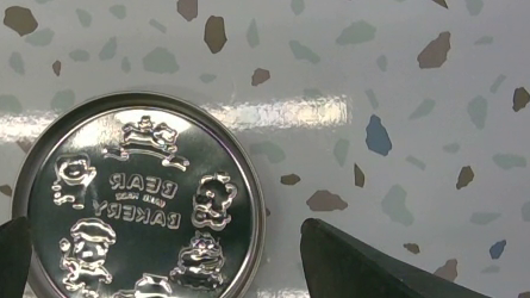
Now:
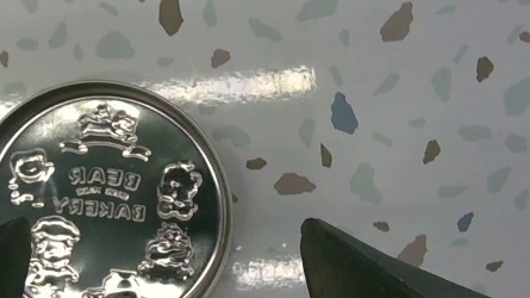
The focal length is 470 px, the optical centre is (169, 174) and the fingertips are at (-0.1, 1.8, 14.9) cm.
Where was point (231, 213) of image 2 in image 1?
[264, 225]
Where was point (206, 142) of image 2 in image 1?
[243, 155]
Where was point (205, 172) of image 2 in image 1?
[240, 184]
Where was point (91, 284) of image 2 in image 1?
[123, 286]
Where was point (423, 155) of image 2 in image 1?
[456, 180]
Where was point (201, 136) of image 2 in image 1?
[239, 149]
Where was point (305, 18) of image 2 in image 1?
[344, 43]
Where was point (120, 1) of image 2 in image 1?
[169, 20]
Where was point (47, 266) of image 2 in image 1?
[82, 266]
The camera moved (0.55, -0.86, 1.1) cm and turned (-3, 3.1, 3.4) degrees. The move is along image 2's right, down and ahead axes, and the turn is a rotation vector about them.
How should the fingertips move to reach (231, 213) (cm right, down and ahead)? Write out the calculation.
Match in image 1: (264, 225)
Lens distortion: small
Without the rotation = (264, 225) rotated by (3, -3.1, -3.4) degrees = (240, 195)
Parallax in y = 195 - 213 = -18 px
Pixels from centre = 195 - 174 = 21 px
Depth = (focal length * move down - pixels from centre * move ahead) / parallax = (470 * (-0.86) - 21 * 1.1) / (-18) = (-404.2 - 23.1) / (-18) = -427.3 / (-18) = 23.7 cm
Right of the camera = (x - centre x) * depth / focal length = (231 - 169) * 23.7 / 470 = 3.1 cm
Down from the camera = (y - centre y) * depth / focal length = (213 - 174) * 23.7 / 470 = 2.0 cm
From the fingertips = (right, down, depth) - fingertips = (3.1, 2.0, 23.7) - (-0.1, 1.8, 14.9) = (3.2, 0.2, 8.8) cm
Between the fingers? no
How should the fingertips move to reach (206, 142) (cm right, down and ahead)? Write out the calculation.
Match in image 1: (243, 155)
Lens distortion: small
Without the rotation = (243, 155) rotated by (3, -3.1, -3.4) degrees = (215, 127)
Parallax in y = 127 - 142 = -15 px
Pixels from centre = 127 - 174 = -47 px
Depth = (focal length * move down - pixels from centre * move ahead) / parallax = (470 * (-0.86) - (-47) * 1.1) / (-15) = (-404.2 - (-51.7)) / (-15) = -352.5 / (-15) = 23.5 cm
Right of the camera = (x - centre x) * depth / focal length = (206 - 169) * 23.5 / 470 = 1.9 cm
Down from the camera = (y - centre y) * depth / focal length = (142 - 174) * 23.5 / 470 = -1.6 cm
From the fingertips = (right, down, depth) - fingertips = (1.9, -1.6, 23.5) - (-0.1, 1.8, 14.9) = (2.0, -3.4, 8.6) cm
Between the fingers? no
